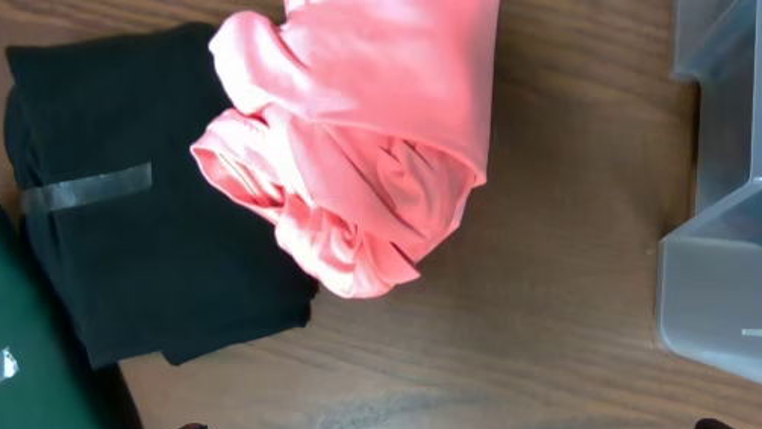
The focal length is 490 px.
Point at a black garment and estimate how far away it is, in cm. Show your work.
Location: (176, 279)
Opposite edges: (84, 43), (207, 351)
Apparent size = sqrt((207 - 84)^2 + (351 - 43)^2) = 332 px
Actual size: about 17.2 cm
Depth = focal length * actual size / apparent size = 490 * 17.2 / 332 = 25.4 cm
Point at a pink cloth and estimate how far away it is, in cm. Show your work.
Location: (344, 150)
Opposite edges: (204, 134), (487, 153)
Apparent size = sqrt((487 - 204)^2 + (153 - 134)^2) = 284 px
Actual size: about 14.5 cm
Depth = focal length * actual size / apparent size = 490 * 14.5 / 284 = 25.0 cm
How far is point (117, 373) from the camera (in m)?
0.281
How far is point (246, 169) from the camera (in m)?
0.252
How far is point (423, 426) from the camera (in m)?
0.283
